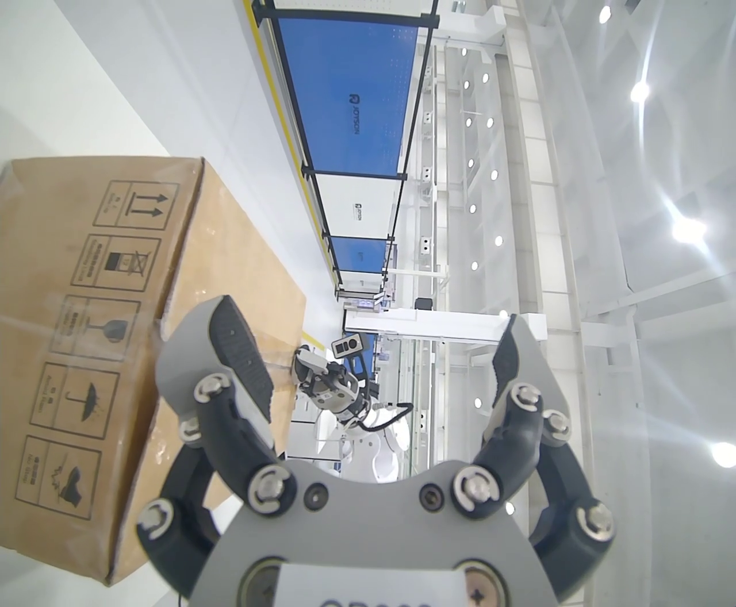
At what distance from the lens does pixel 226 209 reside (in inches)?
7.62

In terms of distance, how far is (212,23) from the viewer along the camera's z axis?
1.255 m

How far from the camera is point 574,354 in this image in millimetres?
4530

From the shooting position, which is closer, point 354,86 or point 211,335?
point 211,335

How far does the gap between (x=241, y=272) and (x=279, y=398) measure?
0.624 ft

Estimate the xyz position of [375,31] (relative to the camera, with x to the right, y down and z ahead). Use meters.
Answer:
(-0.007, -1.824, 1.738)

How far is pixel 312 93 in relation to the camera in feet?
7.138

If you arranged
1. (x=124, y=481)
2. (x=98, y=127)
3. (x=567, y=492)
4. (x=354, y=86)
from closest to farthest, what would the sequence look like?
(x=567, y=492), (x=124, y=481), (x=98, y=127), (x=354, y=86)

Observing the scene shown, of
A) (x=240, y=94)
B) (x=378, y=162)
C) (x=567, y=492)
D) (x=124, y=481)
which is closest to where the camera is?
(x=567, y=492)

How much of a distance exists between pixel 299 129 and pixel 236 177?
1159 mm

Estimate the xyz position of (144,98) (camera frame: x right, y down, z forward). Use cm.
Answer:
(-87.2, -77.1, 95.5)

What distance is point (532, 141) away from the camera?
4956 millimetres

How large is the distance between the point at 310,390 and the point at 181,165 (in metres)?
0.341

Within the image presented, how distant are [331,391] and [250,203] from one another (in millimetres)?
1920

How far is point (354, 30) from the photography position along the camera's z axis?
1.736m

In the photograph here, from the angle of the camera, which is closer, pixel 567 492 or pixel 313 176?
pixel 567 492

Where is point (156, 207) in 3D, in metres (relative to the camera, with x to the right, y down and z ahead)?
(-0.132, -0.058, 0.159)

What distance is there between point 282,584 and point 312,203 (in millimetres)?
3791

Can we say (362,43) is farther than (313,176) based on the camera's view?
No

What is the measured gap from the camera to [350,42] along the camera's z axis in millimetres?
1812

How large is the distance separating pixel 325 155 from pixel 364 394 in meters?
2.925

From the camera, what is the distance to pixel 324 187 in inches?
128.70

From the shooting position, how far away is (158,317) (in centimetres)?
14.5
